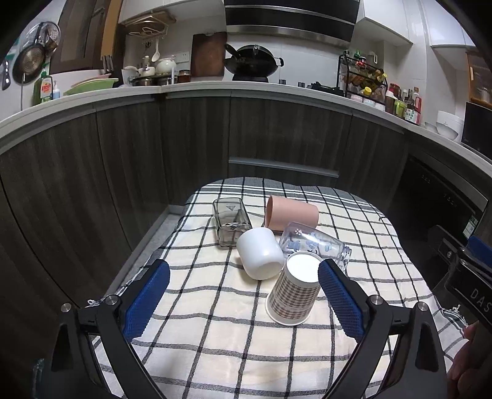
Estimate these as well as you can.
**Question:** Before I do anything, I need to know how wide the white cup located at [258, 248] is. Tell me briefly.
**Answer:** Somewhere near 6.2 centimetres.

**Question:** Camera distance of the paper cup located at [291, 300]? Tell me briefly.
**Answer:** It's roughly 20.3 centimetres from the lens.

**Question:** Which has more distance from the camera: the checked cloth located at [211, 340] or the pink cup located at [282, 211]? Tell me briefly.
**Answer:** The pink cup is the more distant one.

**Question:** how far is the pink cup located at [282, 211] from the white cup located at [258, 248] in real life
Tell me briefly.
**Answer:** Best guess: 11.8 centimetres.

